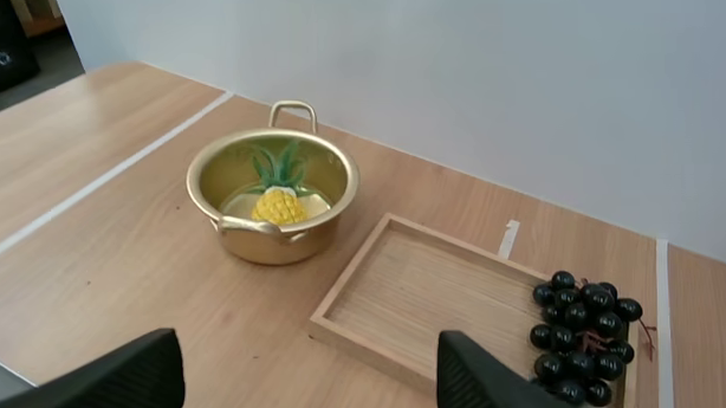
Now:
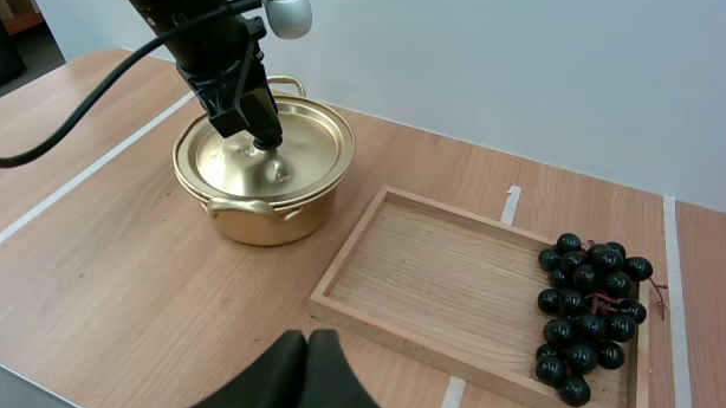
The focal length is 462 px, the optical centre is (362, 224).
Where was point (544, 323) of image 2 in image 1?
[535, 357]
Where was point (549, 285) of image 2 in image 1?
[541, 320]
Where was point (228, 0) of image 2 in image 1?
moved
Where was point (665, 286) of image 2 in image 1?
[654, 328]
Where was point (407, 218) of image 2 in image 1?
[408, 245]
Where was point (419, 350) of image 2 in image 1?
[413, 376]
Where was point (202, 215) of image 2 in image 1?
[210, 231]
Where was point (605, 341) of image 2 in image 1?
[594, 378]
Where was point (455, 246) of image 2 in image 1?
[453, 276]
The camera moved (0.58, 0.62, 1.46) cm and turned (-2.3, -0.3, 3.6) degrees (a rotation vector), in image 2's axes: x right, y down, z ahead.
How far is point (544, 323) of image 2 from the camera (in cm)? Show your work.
In image 1: (535, 357)
Lens distortion: small
Without the rotation = (535, 357) rotated by (2.3, 0.3, -3.6) degrees = (543, 326)
Shift in y = 326 − 323 = 3 px, too small to triangulate
Depth ≈ 38.5 cm
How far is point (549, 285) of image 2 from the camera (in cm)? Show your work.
In image 1: (541, 320)
Lens distortion: small
Without the rotation = (541, 320) rotated by (2.3, 0.3, -3.6) degrees = (548, 290)
Shift in y = 290 − 285 = 5 px, too small to triangulate
Depth ≈ 41.3 cm
